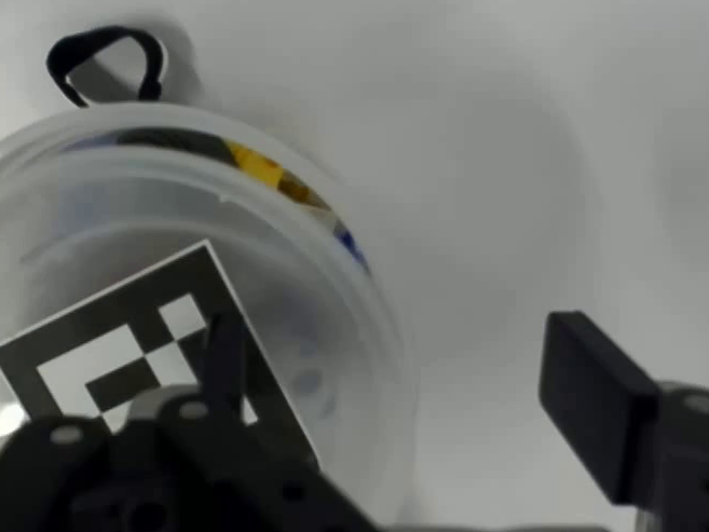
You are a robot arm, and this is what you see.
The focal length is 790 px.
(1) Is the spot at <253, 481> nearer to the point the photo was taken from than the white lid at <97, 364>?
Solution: Yes.
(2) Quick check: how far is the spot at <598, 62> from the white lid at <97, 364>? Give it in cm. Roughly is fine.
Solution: Close to 16cm.
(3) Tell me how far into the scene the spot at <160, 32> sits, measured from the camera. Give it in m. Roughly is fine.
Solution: Looks like 0.23m.
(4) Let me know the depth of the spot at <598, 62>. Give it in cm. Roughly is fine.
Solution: Approximately 23cm.
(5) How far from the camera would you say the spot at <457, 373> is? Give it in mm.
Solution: It's about 258mm away.
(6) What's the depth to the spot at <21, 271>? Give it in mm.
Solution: I'd estimate 168mm.
